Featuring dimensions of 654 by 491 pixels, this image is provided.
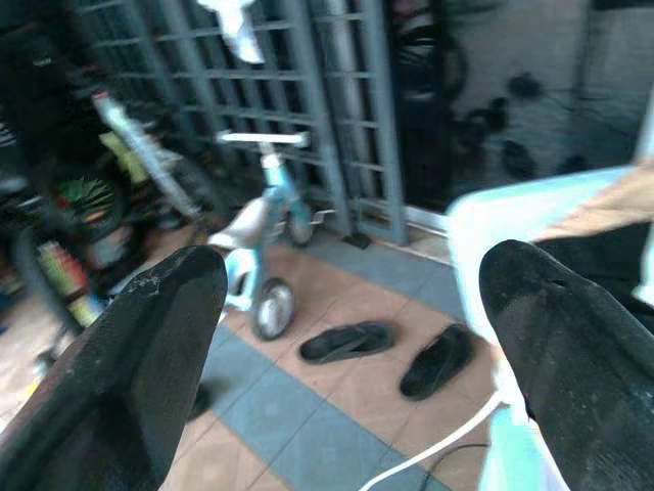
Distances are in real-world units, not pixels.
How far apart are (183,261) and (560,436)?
77 mm

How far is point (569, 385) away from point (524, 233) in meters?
0.372

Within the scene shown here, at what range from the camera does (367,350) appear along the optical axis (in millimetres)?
1058

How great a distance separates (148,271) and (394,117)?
1104 millimetres

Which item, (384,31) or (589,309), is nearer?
(589,309)

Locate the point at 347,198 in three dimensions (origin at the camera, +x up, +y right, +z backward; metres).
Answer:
(0.160, 0.053, -1.365)

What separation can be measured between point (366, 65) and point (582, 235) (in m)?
0.858

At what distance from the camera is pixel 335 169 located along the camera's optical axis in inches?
51.00

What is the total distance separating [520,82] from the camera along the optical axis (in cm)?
94.9

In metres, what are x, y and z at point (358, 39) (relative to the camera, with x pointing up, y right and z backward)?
(0.526, 0.066, -1.036)

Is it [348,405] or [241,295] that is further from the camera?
[241,295]

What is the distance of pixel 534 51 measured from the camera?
90.2 cm

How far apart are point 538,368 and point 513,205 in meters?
0.356

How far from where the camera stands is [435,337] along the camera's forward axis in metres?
1.044

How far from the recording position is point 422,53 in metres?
1.038

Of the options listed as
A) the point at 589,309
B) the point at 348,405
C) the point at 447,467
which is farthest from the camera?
the point at 348,405

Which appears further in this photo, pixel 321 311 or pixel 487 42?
pixel 321 311

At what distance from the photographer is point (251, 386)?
3.498ft

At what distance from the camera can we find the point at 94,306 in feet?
4.049

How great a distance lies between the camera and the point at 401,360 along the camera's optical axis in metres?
1.033

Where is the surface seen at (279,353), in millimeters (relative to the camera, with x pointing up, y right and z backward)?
(-287, -142, -1124)

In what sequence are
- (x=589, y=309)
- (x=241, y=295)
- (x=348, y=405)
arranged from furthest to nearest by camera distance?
1. (x=241, y=295)
2. (x=348, y=405)
3. (x=589, y=309)

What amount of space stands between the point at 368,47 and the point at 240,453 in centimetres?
101.0
